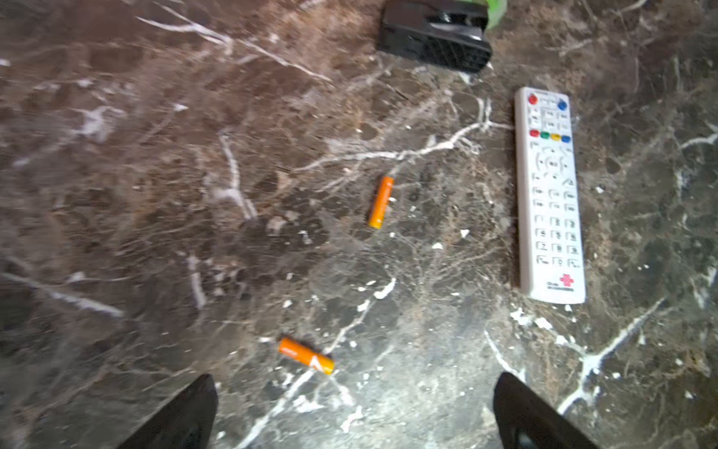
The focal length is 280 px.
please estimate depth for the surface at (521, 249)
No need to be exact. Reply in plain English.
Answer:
It's 25cm away.
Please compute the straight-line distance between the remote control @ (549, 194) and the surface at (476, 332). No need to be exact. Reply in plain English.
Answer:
Estimated: 13cm.
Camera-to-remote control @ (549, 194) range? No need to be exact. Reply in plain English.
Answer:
Somewhere near 25cm.
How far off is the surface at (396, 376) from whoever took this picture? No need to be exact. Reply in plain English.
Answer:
Close to 23cm.
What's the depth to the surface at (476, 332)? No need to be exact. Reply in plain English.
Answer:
About 24cm from the camera.
